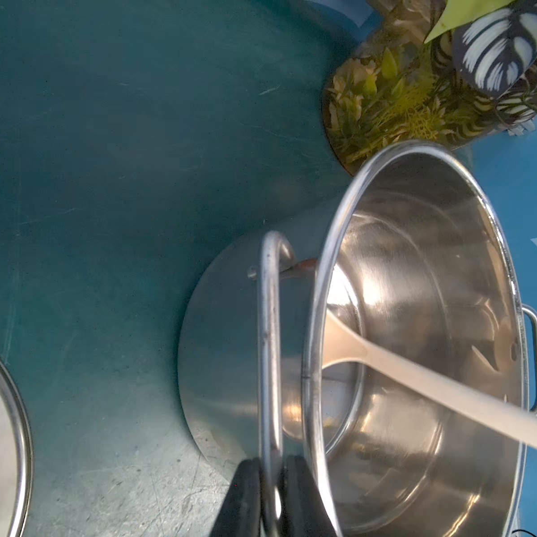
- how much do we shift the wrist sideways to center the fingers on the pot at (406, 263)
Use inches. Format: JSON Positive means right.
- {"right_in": 5.1}
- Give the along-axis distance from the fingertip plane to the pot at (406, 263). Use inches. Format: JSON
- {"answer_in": 8.3}
